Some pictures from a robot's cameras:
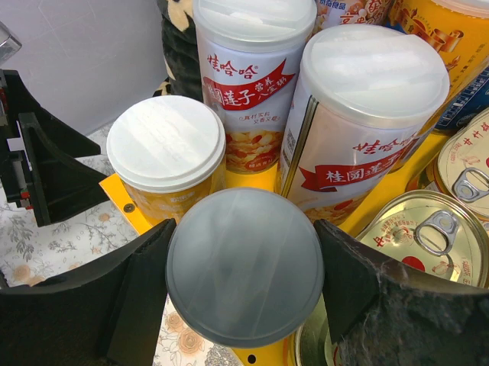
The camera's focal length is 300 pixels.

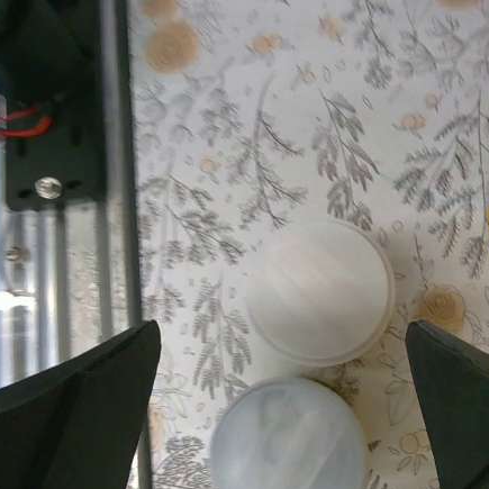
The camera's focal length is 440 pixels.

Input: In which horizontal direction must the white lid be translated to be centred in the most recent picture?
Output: Left
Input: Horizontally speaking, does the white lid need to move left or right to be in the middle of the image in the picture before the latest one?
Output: Right
